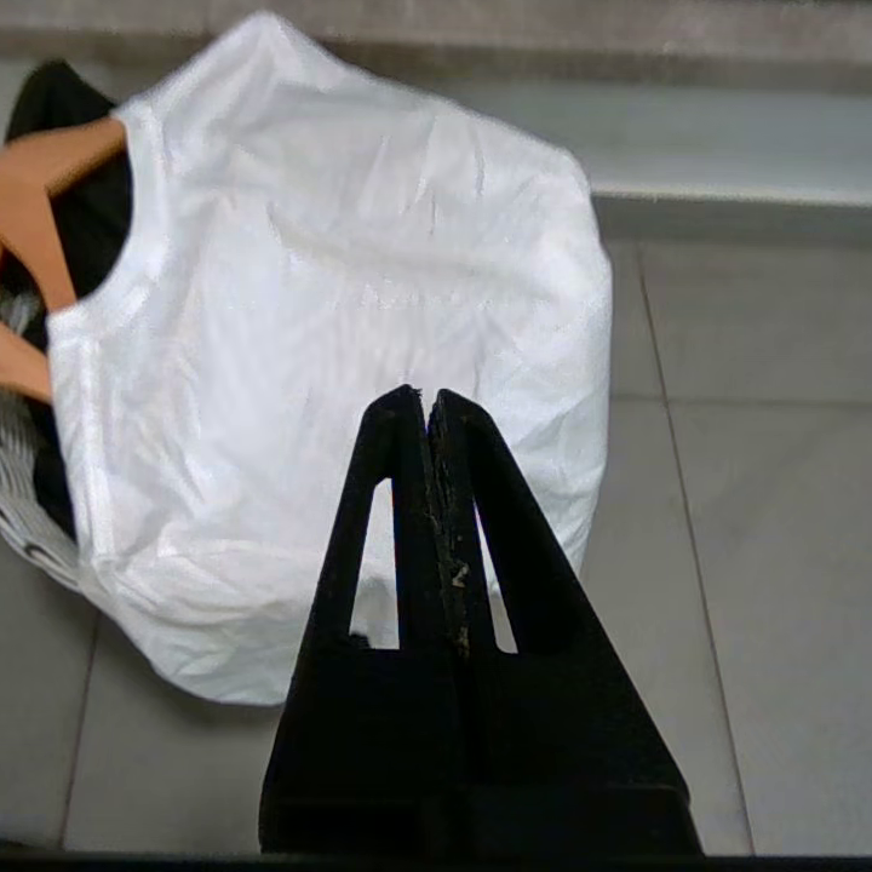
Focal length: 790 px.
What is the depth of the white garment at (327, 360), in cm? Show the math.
True size ≈ 31.6 cm
Opposite edges: (50, 351), (607, 370)
Apparent size = √((607 - 50)² + (370 - 351)²) = 557 px
Distance = focal length × true size / apparent size = 790 × 31.6 / 557 = 44.8 cm
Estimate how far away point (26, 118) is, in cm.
55.0
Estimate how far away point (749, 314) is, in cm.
92.2
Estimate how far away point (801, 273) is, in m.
0.949
